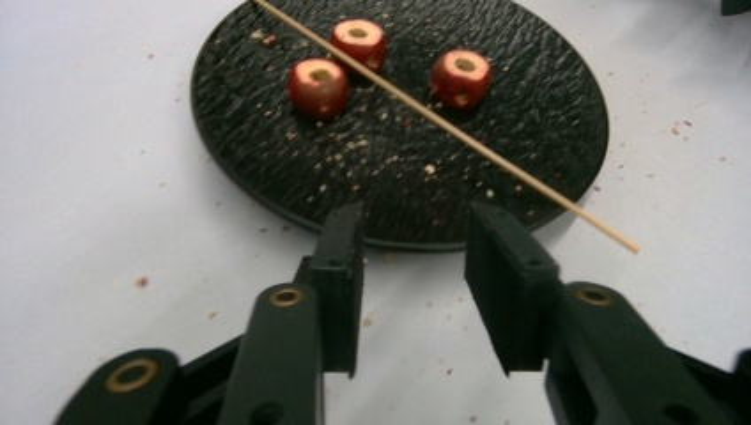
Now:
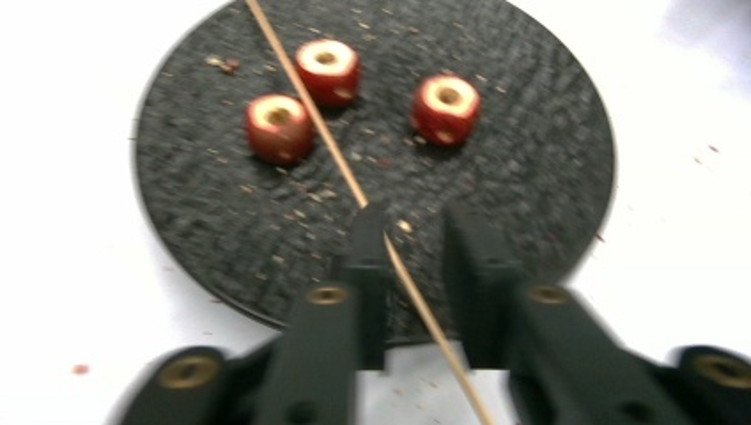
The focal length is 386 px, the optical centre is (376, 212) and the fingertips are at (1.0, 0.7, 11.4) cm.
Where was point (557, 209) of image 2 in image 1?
[559, 156]
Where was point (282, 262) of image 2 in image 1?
[325, 191]
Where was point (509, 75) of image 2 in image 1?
[510, 56]
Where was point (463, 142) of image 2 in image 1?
[476, 108]
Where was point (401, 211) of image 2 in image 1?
[424, 158]
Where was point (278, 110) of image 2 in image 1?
[319, 71]
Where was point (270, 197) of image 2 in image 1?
[311, 143]
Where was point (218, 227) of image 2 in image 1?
[269, 162]
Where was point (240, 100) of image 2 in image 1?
[280, 68]
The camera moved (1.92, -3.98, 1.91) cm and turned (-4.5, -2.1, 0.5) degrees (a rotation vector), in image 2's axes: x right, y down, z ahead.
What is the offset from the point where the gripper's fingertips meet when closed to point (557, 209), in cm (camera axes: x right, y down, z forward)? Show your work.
Match in image 1: (559, 156)
Lens distortion: small
Corrected for the turn = (559, 156) rotated by (4.5, 2.1, -0.5) degrees = (579, 122)
Parallax in y = 122 - 209 = -87 px
Pixels from centre = 122 - 212 = -90 px
Depth = (focal length × move down - pixels from centre × move ahead) / parallax = (386 × (-3.98) - (-90) × 1.91) / (-87) = (-1536.28 - (-171.9)) / (-87) = -1364.38 / (-87) = 15.7 cm
Right of the camera = (x - centre x) × depth / focal length = (557 - 376) × 15.7 / 386 = 7.4 cm
Down from the camera = (y - centre y) × depth / focal length = (209 - 212) × 15.7 / 386 = -0.1 cm
From the fingertips = (right, down, depth) - fingertips = (7.4, -0.1, 15.7) - (1.0, 0.7, 11.4) = (6.4, -0.8, 4.3) cm
If I closed now, would that point be between the fingertips? no
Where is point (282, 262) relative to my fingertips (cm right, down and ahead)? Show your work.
Match in image 1: (325, 191)
Lens distortion: small
Corrected for the turn = (325, 191) rotated by (4.5, 2.1, -0.5) degrees = (339, 161)
Parallax in y = 161 - 262 = -101 px
Pixels from centre = 161 - 212 = -51 px
Depth = (focal length × move down - pixels from centre × move ahead) / parallax = (386 × (-3.98) - (-51) × 1.91) / (-101) = (-1536.28 - (-97.41)) / (-101) = -1438.87 / (-101) = 14.2 cm
Right of the camera = (x - centre x) × depth / focal length = (282 - 376) × 14.2 / 386 = -3.5 cm
Down from the camera = (y - centre y) × depth / focal length = (262 - 212) × 14.2 / 386 = 1.8 cm
From the fingertips = (right, down, depth) - fingertips = (-3.5, 1.8, 14.2) - (1.0, 0.7, 11.4) = (-4.5, 1.1, 2.8) cm
If I closed now, would that point be between the fingertips? no
